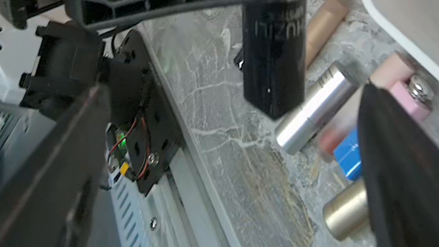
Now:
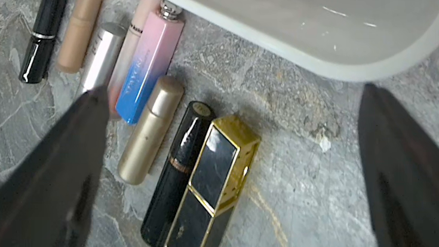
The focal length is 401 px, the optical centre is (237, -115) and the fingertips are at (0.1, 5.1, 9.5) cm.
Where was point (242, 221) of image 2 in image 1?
out of view
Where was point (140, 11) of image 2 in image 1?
[383, 71]
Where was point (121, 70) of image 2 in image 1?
[347, 119]
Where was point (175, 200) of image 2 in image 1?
out of view
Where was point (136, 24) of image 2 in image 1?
[376, 82]
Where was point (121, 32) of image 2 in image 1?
[352, 80]
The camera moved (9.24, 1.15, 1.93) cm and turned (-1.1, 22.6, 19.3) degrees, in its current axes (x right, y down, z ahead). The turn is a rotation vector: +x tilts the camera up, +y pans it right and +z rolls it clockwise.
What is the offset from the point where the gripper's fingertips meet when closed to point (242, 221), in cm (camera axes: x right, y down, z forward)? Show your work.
In image 1: out of view, so can't triangulate
Depth by eye: about 23.1 cm
Right of the camera: about 0.3 cm
Down from the camera: about 18.1 cm
From the fingertips = (right, down, depth) - fingertips = (0.3, 18.1, 23.1) - (0.1, 5.1, 9.5) = (0.2, 13.0, 13.6) cm
Would the fingertips close on that exact spot? no
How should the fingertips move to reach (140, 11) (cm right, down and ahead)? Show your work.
In image 1: (383, 71)
Lens distortion: small
Corrected for the turn = (383, 71) rotated by (1.1, -22.6, -19.3) degrees = (268, 19)
Parallax in x = 268 - 140 = 128 px
Pixels from centre = 268 - 237 = 31 px
Depth = (focal length * move right - pixels from centre * move ahead) / parallax = (401 * 9.24 - 31 * 1.93) / 128 = (3705.24 - 59.83) / 128 = 3645.41 / 128 = 28.5 cm
Right of the camera: about -6.9 cm
Down from the camera: about 8.4 cm
From the fingertips = (right, down, depth) - fingertips = (-6.9, 8.4, 28.5) - (0.1, 5.1, 9.5) = (-7.0, 3.3, 19.0) cm
Would the fingertips close on that exact spot? no
